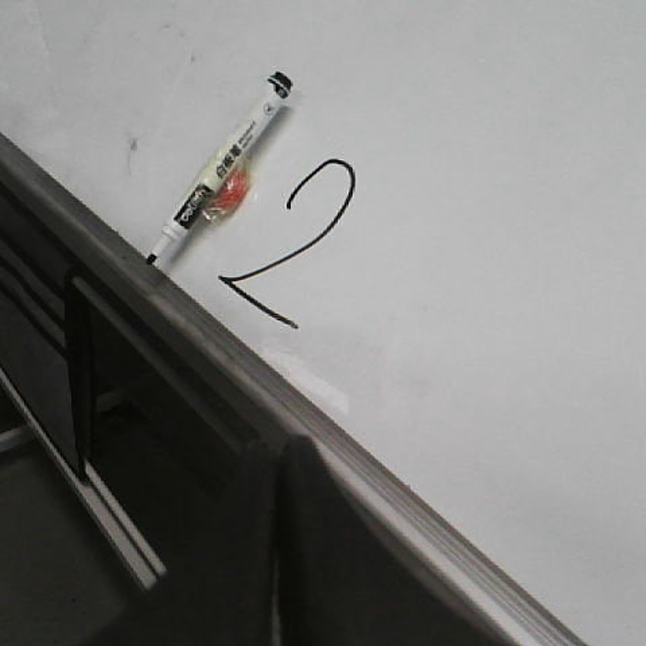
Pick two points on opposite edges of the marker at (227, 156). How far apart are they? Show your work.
Real size: about 13.5 cm
Edges: (150, 263), (286, 77)
Apparent size = sqrt((286 - 150)^2 + (263 - 77)^2) = 230 px
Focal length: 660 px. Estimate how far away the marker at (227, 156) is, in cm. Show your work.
Distance from the camera = focal length * real size / apparent size = 660 * 13.5 / 230 = 38.7 cm
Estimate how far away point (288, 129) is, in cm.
40.1
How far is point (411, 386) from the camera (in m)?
0.306
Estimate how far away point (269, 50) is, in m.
0.430
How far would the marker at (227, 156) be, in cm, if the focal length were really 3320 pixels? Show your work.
Distance from the camera = focal length * real size / apparent size = 3320 * 13.5 / 230 = 194.9 cm
